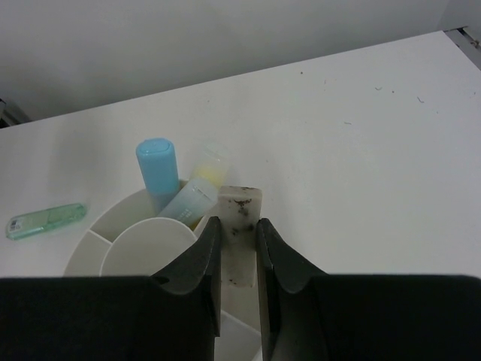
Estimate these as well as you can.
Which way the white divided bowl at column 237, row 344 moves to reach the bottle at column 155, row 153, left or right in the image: left.
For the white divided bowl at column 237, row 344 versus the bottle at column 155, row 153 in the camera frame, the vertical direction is down.
